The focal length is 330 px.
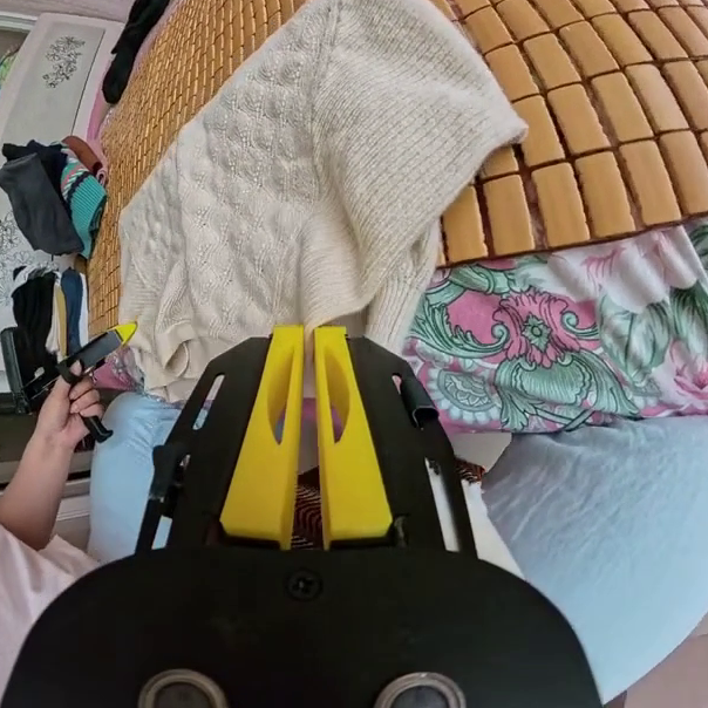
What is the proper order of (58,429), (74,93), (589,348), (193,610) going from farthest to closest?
1. (74,93)
2. (58,429)
3. (589,348)
4. (193,610)

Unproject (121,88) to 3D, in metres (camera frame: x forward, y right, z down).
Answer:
(0.649, -0.727, -0.857)

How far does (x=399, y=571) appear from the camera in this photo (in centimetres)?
5.0

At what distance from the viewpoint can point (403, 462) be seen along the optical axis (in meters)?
0.074

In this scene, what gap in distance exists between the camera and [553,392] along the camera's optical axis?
152 mm

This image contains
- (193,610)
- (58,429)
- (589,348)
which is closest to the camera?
(193,610)

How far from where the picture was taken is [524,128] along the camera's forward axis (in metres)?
0.125

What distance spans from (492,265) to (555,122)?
84 mm

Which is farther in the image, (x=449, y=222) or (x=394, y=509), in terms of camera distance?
(x=449, y=222)

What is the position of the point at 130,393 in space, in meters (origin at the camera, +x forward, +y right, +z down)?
(0.534, -0.427, 0.084)

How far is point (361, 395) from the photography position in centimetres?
8.9

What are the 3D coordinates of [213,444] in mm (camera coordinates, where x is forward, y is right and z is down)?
(71, -33, 22)

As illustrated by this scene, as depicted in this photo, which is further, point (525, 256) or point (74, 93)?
point (74, 93)

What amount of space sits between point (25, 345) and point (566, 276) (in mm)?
1215

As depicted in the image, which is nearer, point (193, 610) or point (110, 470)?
point (193, 610)

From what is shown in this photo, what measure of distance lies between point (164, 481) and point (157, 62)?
2.869 ft

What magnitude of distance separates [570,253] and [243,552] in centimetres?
17.0

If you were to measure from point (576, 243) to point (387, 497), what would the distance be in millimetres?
142

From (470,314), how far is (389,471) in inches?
4.77

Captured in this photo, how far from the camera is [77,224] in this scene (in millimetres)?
644

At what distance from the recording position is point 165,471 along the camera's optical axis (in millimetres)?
64

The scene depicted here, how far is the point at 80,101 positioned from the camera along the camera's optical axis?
80.8 cm

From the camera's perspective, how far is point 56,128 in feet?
2.551
